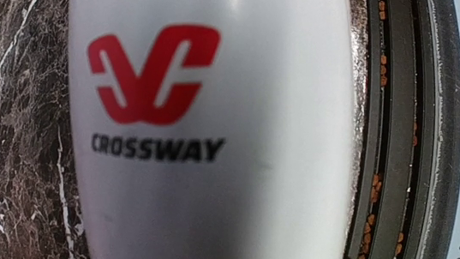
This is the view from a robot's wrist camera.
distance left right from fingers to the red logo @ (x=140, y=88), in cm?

left by 1.4 cm

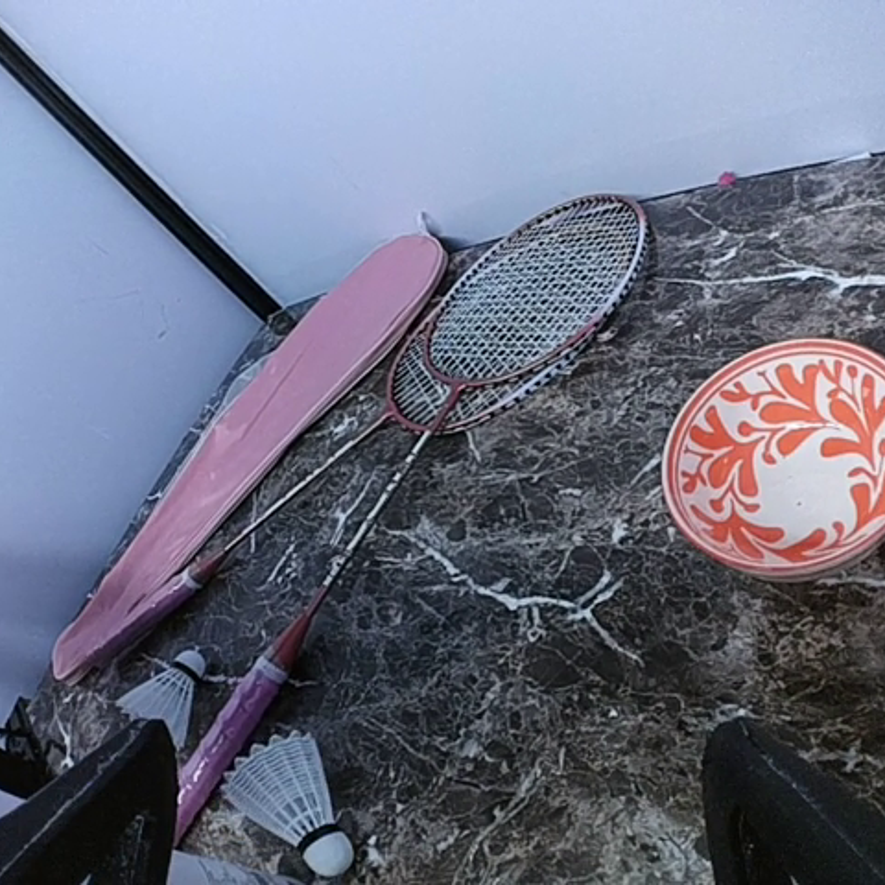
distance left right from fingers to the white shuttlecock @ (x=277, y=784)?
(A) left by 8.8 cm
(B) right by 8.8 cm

(A) left by 8.8 cm

